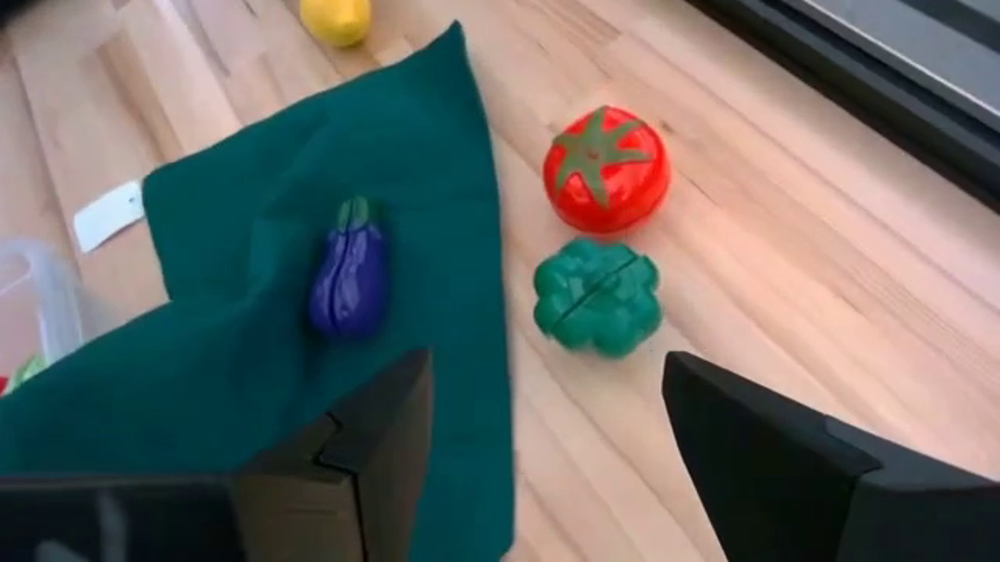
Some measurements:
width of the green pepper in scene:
47 mm
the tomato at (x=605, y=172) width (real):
52 mm
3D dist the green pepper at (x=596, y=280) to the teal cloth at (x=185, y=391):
162 mm
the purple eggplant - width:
30 mm
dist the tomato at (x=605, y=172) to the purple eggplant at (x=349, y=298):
125 mm
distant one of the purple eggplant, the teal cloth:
the purple eggplant
